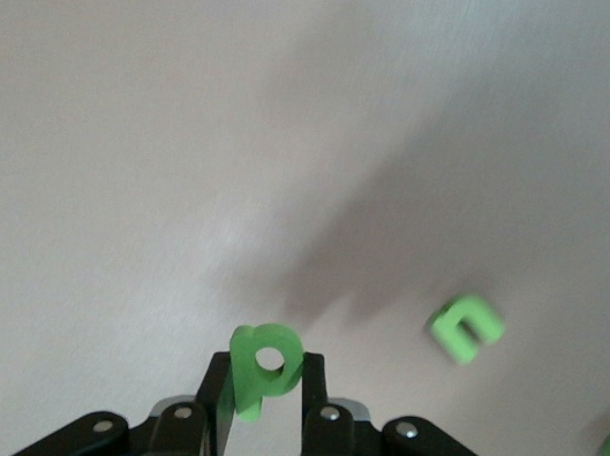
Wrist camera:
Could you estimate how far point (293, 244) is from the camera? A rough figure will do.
0.20 metres
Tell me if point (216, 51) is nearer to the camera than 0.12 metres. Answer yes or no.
no
